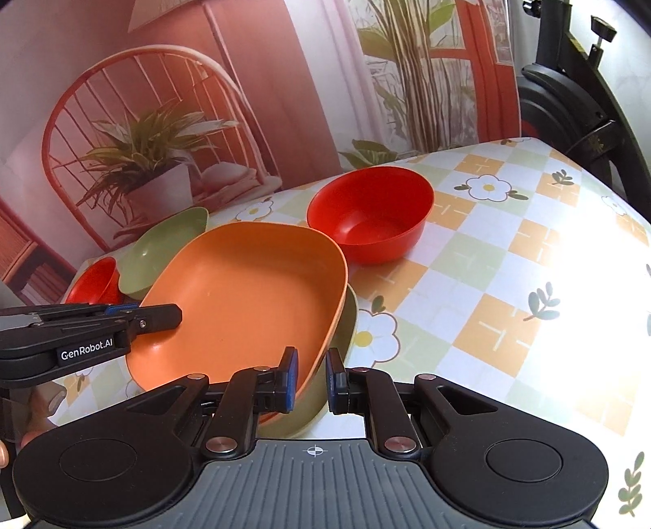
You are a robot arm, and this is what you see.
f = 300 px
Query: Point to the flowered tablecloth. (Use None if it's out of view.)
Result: x=508, y=285
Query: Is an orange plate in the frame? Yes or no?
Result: yes
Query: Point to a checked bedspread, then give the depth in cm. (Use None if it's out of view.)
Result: None
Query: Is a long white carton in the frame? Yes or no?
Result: no
